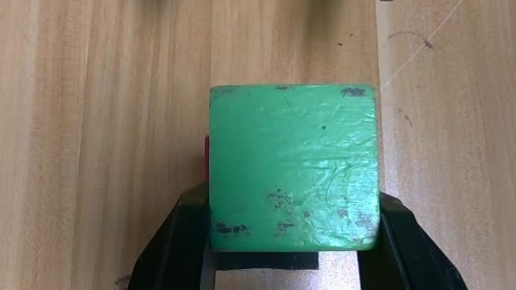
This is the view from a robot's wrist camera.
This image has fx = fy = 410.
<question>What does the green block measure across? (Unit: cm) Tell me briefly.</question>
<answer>It measures about 3.7 centimetres.</answer>
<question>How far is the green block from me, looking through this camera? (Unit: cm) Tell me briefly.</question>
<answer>9.2 centimetres.</answer>
